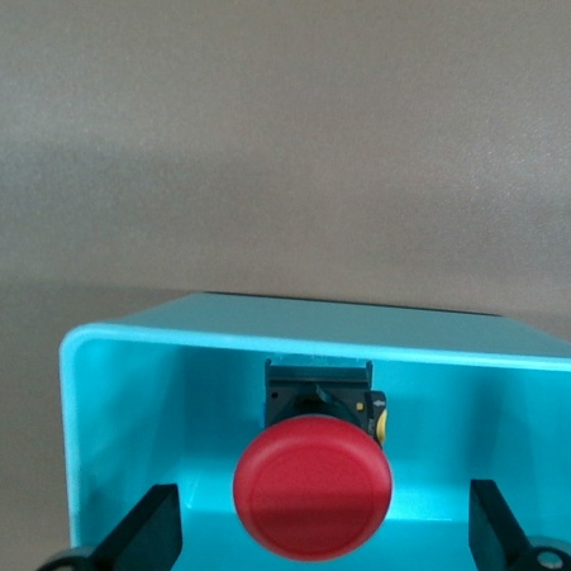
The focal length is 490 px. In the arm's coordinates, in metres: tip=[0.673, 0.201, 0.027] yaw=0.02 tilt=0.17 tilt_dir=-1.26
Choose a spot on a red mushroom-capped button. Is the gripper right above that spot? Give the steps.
Red mushroom-capped button: pixel (313, 489)
Where the gripper would land: (328, 442)
Error right in the picture ≈ -0.002 m
Error up in the picture ≈ 0.031 m, after correcting for the viewing angle (in raw pixels, the point is below the landing spot)
Picture right, in the arm's axes = (cos(yaw), sin(yaw)) = (cos(0.02), sin(0.02)) = (1.000, 0.020)
Picture up, in the arm's axes = (-sin(yaw), cos(yaw)) = (-0.020, 1.000)
Move = error right · picture right + error up · picture up = -0.002 · (1.000, 0.020) + 0.031 · (-0.020, 1.000) = (-0.003, 0.031) m
Goal = tip + move = (0.673, 0.201) + (-0.003, 0.031) = (0.670, 0.232) m
Distance to move = √((-0.003)² + 0.031²) = 0.031 m
Lined up (within 0.02 m)? 0.031 ≥ 0.02, so no
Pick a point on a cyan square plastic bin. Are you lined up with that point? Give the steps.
Cyan square plastic bin: pixel (113, 380)
Where the gripper would land: (328, 442)
Error right in the picture ≈ -0.057 m
Error up in the picture ≈ 0.050 m
Picture right, in the arm's axes = (cos(yaw), sin(yaw)) = (cos(0.02), sin(0.02)) = (1.000, 0.020)
Picture up, in the arm's axes = (-sin(yaw), cos(yaw)) = (-0.020, 1.000)
Move = error right · picture right + error up · picture up = -0.057 · (1.000, 0.020) + 0.050 · (-0.020, 1.000) = (-0.058, 0.049) m
Goal = tip + move = (0.673, 0.201) + (-0.058, 0.049) = (0.615, 0.250) m
Distance to move = √((-0.058)² + 0.049²) = 0.076 m
Lined up (within 0.02 m)? 0.076 ≥ 0.02, so no
